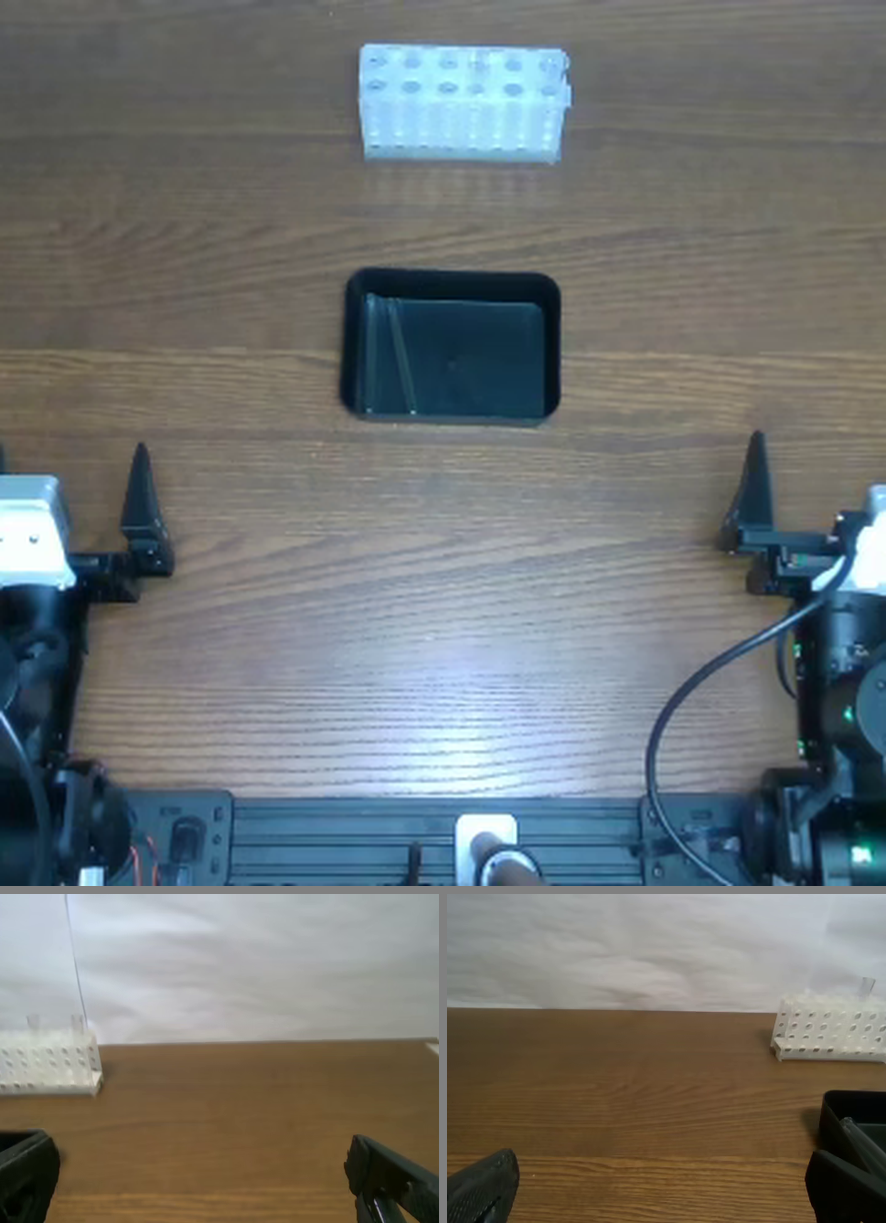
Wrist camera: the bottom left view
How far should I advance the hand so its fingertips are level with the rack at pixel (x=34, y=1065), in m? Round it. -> Approx. 0.32m.
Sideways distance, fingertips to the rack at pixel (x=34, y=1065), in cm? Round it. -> Left 26cm.
